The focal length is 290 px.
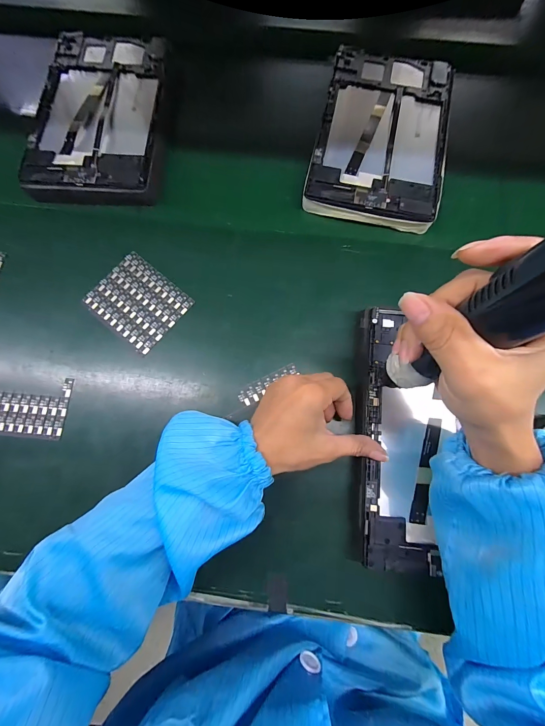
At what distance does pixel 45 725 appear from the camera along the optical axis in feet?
0.505

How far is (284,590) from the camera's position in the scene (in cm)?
27.3

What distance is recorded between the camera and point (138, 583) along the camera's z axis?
0.757ft

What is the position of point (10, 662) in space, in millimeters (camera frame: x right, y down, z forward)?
(-156, 179, 174)

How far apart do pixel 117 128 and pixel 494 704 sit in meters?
0.664

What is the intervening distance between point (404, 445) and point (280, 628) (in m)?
0.254

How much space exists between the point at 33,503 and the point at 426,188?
545 mm

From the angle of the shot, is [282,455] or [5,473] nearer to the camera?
[282,455]

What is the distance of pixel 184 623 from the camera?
0.360m

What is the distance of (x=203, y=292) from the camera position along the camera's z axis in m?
0.327

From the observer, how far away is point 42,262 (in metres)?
0.325

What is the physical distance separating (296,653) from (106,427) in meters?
0.288

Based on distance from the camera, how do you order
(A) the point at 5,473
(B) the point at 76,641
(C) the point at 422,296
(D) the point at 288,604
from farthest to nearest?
(A) the point at 5,473 → (D) the point at 288,604 → (B) the point at 76,641 → (C) the point at 422,296

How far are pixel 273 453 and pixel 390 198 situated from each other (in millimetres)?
311

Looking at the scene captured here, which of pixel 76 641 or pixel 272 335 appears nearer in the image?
pixel 76 641

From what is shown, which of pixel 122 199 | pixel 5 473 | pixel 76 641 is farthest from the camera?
pixel 122 199

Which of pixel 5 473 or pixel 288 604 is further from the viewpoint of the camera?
pixel 5 473

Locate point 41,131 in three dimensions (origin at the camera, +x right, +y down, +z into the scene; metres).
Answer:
(-0.288, -0.289, 0.360)

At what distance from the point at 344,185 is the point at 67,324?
355mm

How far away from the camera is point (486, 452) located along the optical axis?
190 mm

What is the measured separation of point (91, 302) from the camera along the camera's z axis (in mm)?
323

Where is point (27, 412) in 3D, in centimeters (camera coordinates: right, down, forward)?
(-25.3, 5.1, 29.9)

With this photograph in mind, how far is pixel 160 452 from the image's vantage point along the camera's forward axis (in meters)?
0.232
